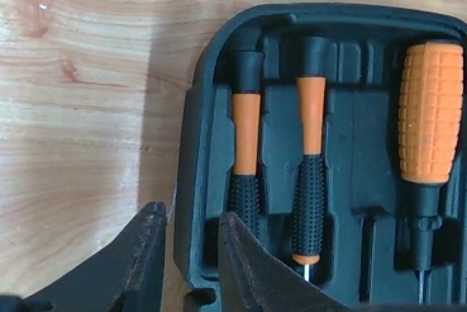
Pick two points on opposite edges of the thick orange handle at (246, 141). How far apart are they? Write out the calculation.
Physical size: about 3.1 cm
Endpoints: (246, 94), (246, 174)
Apparent size = 174 - 94 = 80 px
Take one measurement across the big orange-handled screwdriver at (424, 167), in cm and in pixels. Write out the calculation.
Physical size: about 10.3 cm
Endpoints: (416, 269), (436, 42)
Apparent size = sqrt((436 - 416)^2 + (269 - 42)^2) = 228 px
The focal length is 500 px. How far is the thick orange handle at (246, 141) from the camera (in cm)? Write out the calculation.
Distance from the camera = focal length * physical size / apparent size = 500 * 3.1 / 80 = 19.4 cm
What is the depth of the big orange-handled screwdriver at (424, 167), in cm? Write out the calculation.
Distance from the camera = focal length * physical size / apparent size = 500 * 10.3 / 228 = 22.6 cm
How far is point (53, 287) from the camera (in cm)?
8.6
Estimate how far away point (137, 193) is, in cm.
20.7
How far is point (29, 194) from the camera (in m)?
0.192
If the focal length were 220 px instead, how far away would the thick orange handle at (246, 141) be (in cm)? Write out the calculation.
Distance from the camera = focal length * physical size / apparent size = 220 * 3.1 / 80 = 8.5 cm
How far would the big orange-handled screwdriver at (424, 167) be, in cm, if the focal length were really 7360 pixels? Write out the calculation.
Distance from the camera = focal length * physical size / apparent size = 7360 * 10.3 / 228 = 332.5 cm
